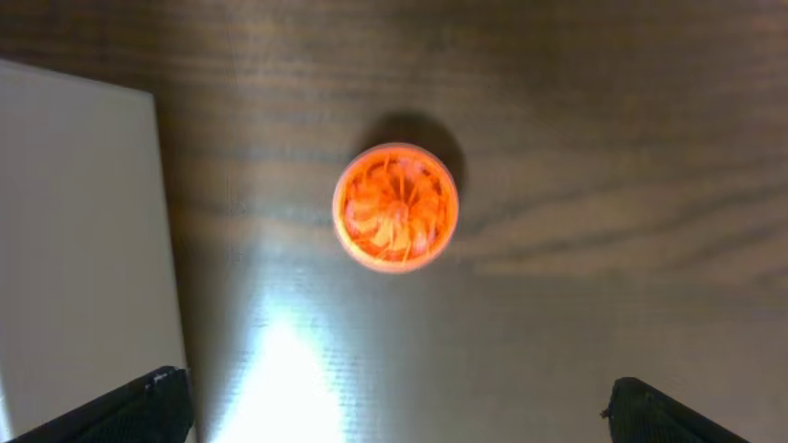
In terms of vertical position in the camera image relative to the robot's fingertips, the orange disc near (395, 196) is further up.
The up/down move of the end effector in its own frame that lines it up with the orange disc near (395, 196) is 0.5 inches up.
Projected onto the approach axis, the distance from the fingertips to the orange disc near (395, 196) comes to 4.0 inches.
